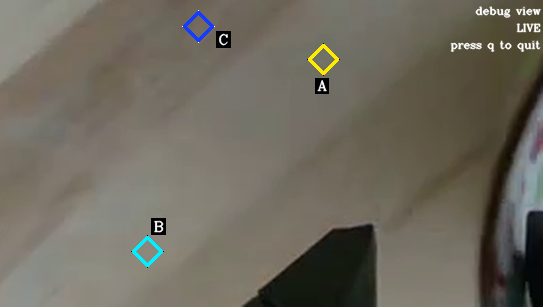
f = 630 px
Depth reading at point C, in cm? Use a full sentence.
Point C appears at a camera distance of 12.2cm.

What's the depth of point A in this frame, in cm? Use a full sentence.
The z-distance from the camera to point A is 12.6cm.

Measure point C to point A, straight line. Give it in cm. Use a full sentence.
The segment joining point C and point A has a length of 2.5cm.

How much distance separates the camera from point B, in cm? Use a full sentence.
The distance between the lens and point B is 13.6cm.

